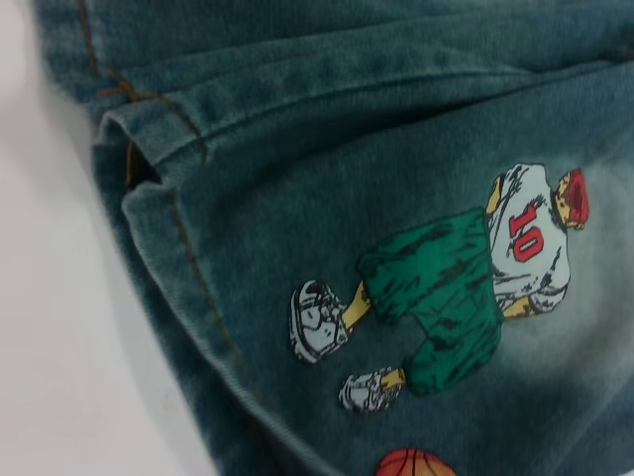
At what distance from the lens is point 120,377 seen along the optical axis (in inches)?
6.61

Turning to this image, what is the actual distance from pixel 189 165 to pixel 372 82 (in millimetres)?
66

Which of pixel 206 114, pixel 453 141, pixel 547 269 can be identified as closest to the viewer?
pixel 206 114

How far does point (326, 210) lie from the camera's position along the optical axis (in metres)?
0.188

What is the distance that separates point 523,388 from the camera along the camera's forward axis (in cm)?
22.2

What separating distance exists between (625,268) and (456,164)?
11.9 centimetres

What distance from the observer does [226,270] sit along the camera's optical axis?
0.585ft

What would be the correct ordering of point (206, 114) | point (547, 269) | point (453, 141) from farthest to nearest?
1. point (547, 269)
2. point (453, 141)
3. point (206, 114)

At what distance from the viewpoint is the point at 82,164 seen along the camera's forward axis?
176 millimetres

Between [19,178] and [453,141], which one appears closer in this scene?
[19,178]

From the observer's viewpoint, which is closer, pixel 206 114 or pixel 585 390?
pixel 206 114

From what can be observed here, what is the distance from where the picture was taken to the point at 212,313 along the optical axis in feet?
0.574

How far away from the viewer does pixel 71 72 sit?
0.179m

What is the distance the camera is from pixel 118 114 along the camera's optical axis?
160 mm

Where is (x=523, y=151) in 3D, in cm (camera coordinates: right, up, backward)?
(8.0, 3.4, -22.7)

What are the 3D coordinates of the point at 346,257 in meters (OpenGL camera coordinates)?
(0.011, -0.005, -0.191)

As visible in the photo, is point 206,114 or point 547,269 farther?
point 547,269

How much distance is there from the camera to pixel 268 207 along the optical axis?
18.3cm

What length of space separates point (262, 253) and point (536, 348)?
11.8 cm

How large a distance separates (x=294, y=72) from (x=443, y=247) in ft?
0.250

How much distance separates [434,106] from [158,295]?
0.111 m

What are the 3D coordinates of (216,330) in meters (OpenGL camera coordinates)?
(-0.027, -0.026, -0.174)
